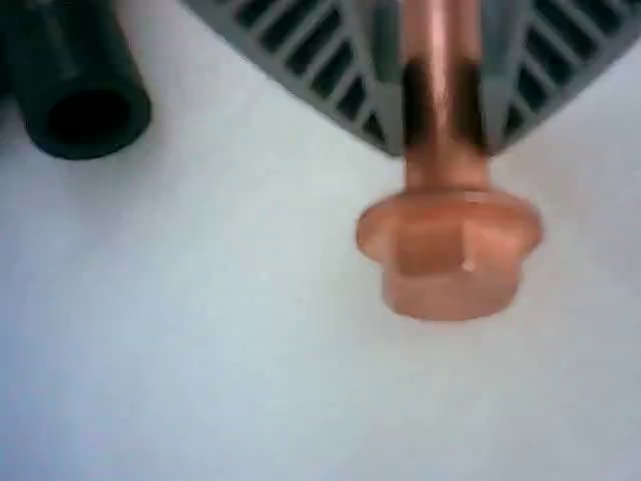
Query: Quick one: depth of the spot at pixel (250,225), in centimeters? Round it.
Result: 12 centimeters
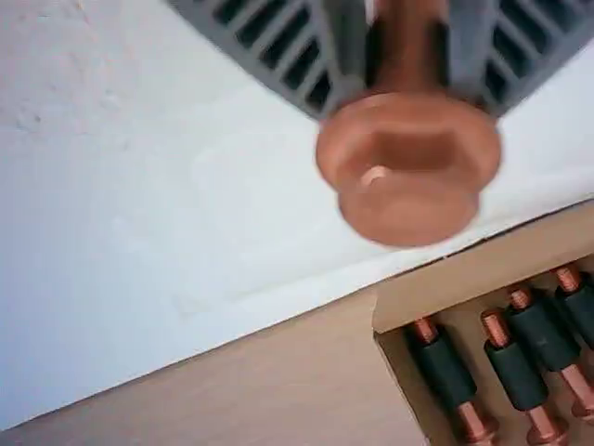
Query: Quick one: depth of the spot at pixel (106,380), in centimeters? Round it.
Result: 30 centimeters
